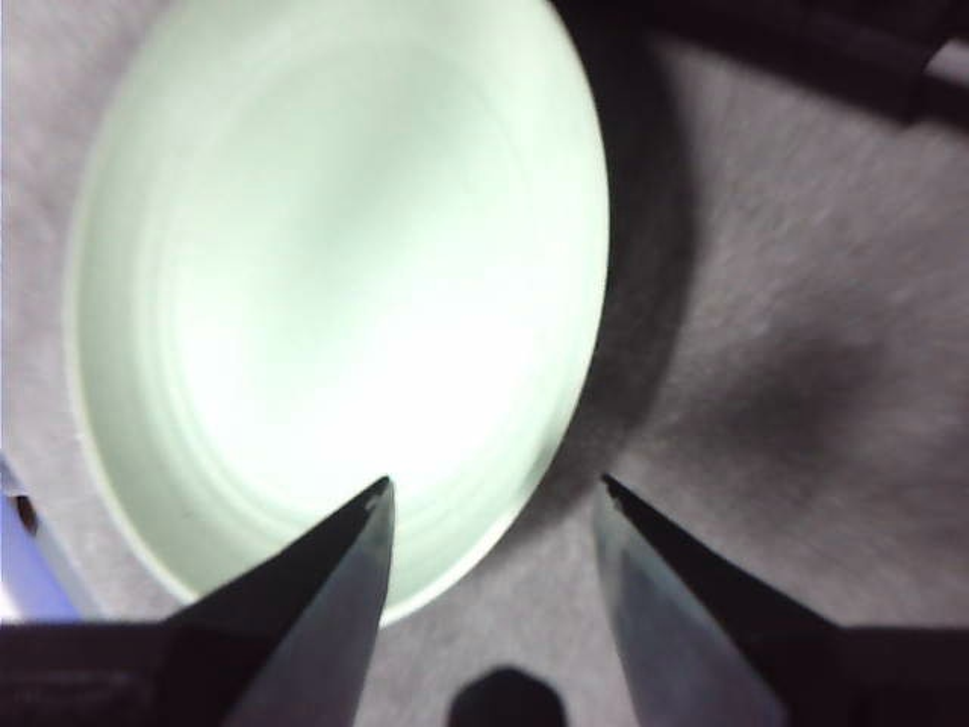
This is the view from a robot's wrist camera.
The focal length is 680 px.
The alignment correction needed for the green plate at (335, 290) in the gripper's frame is 2.0 inches left and 0.7 inches up.
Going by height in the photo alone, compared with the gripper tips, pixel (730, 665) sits lower.
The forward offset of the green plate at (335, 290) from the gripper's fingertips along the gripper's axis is 3.8 inches.
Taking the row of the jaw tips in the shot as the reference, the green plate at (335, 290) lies above it.
